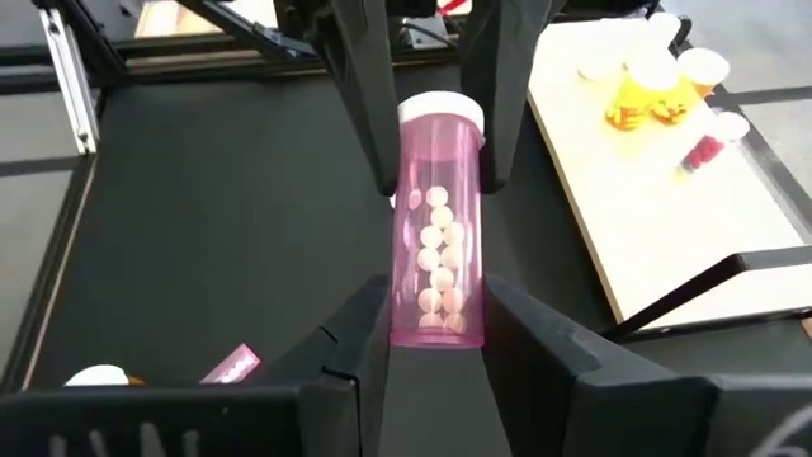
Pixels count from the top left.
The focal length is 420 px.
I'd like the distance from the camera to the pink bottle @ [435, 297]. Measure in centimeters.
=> 9.2
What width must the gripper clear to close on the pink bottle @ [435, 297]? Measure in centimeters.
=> 2.1
